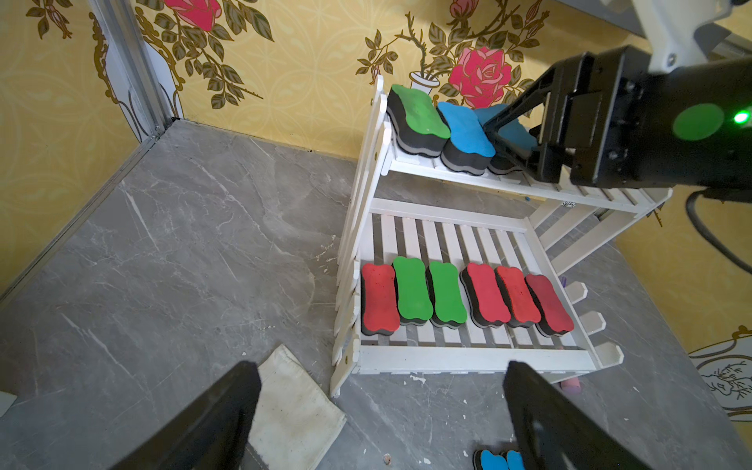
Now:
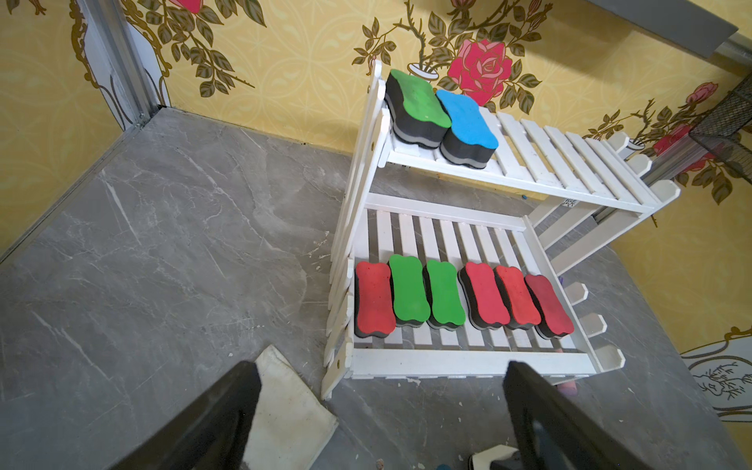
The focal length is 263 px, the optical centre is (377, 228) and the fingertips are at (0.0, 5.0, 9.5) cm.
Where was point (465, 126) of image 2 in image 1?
[463, 135]
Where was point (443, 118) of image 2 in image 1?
[443, 129]
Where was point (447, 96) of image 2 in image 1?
[446, 107]
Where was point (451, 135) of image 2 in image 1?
[450, 145]
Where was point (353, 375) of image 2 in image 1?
[360, 370]
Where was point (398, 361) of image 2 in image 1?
[403, 357]
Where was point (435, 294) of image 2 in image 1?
[438, 294]
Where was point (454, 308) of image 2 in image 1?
[456, 307]
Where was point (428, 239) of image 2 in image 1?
[431, 242]
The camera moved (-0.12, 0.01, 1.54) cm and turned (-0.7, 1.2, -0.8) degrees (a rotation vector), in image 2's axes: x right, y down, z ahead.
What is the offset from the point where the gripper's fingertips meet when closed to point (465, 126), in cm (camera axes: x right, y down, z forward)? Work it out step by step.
In image 1: (463, 135)
Lens distortion: small
Without the rotation = (463, 135) rotated by (0.7, -1.2, 0.8) degrees = (459, 133)
Disparity in y = 133 − 126 = 7 px, too small to triangulate
Depth ≈ 19.4 cm
Right of the camera ≈ 6.5 cm
Down from the camera ≈ -7.1 cm
Offset = (right, down, depth) − fingertips = (6.5, -7.1, 19.4) − (0.0, 5.0, 9.5) = (6.5, -12.1, 9.9) cm
Between the fingers? no
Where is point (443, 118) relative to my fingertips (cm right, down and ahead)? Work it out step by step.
In image 1: (443, 129)
Lens distortion: small
Without the rotation = (443, 129) rotated by (0.7, -1.2, 0.8) degrees = (439, 127)
Disparity in y = 127 − 118 = 9 px, too small to triangulate
Depth ≈ 19.0 cm
Right of the camera ≈ 4.8 cm
Down from the camera ≈ -7.5 cm
Offset = (right, down, depth) − fingertips = (4.8, -7.5, 19.0) − (0.0, 5.0, 9.5) = (4.8, -12.5, 9.5) cm
Between the fingers? no
